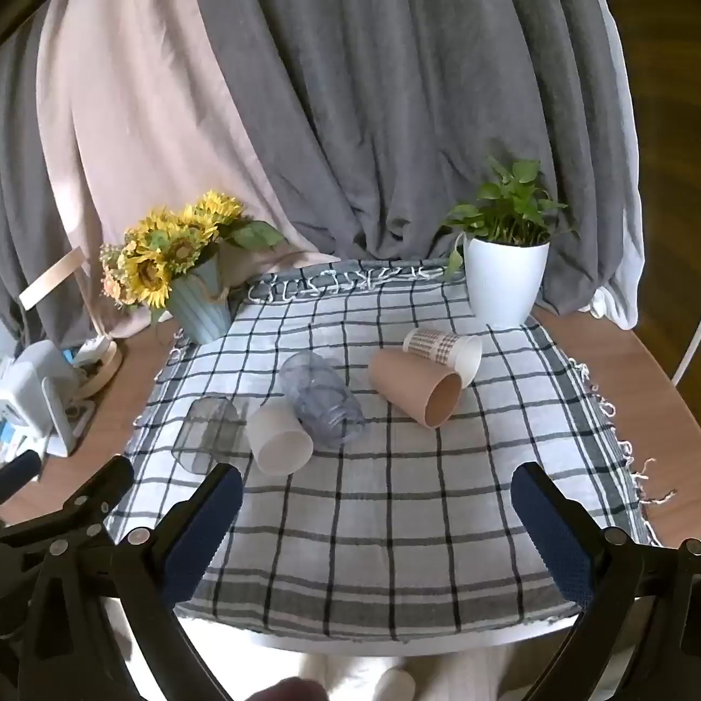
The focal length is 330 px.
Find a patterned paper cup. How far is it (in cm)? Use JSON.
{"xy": [453, 351], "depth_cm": 40.9}
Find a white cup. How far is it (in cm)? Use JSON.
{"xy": [280, 444], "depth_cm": 34.5}
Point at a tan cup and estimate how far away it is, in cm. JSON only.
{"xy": [424, 387], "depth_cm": 36.4}
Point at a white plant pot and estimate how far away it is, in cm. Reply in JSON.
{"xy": [504, 276], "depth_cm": 45.9}
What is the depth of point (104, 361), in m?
0.566
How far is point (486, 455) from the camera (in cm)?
36.2
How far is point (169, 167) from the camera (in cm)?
48.0
